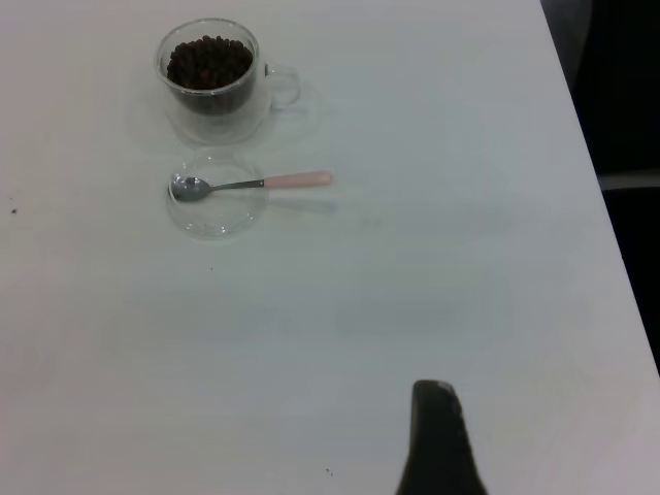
Tell me the distance from the viewpoint to the spot at pixel (632, 368). I need it in centimeters. Answer in a sentence.
The scene depth at the spot at pixel (632, 368) is 47.5 cm.
Note to self: check how much farther the spot at pixel (132, 155) is from the camera than the spot at pixel (367, 467). I need it in centimeters. Answer in a sentence.
With the spot at pixel (367, 467) set to zero depth, the spot at pixel (132, 155) sits at 13.0 cm.
Tell me: the spot at pixel (268, 317) or the spot at pixel (69, 17), which is nearer the camera? Answer in a sentence.
Of the spot at pixel (268, 317) and the spot at pixel (69, 17), the lower depth value goes to the spot at pixel (268, 317).
Estimate, in the real 3D scene, the distance from the spot at pixel (210, 32) to the spot at pixel (367, 467). I need it in centimeters. Answer in a sentence.
Between the spot at pixel (210, 32) and the spot at pixel (367, 467), the distance is 38.5 cm.
